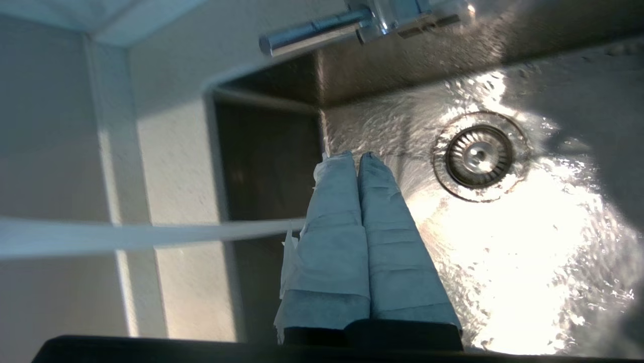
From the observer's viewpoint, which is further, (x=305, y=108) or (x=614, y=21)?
(x=305, y=108)

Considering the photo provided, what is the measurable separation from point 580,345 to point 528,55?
1.143 ft

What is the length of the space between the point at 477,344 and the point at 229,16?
1.675ft

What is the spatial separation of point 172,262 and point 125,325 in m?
0.136

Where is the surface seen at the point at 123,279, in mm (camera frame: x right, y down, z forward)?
(-278, 132, 446)

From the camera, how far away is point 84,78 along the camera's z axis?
1.366ft

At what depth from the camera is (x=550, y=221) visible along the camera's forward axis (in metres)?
0.397

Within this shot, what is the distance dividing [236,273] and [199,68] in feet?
0.783

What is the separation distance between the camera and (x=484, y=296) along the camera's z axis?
0.445 metres

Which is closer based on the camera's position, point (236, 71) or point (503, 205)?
point (236, 71)

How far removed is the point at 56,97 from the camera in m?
0.395

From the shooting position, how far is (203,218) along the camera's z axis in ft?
1.235

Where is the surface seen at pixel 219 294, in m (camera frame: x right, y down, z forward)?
(-0.125, 0.132, 0.385)

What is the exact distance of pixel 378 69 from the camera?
0.377 meters

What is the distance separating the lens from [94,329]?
0.427 metres

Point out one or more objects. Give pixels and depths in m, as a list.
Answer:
- drain strainer (478, 156): 0.427 m

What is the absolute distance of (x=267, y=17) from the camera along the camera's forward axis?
0.277 m

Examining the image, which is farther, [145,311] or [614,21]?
[145,311]
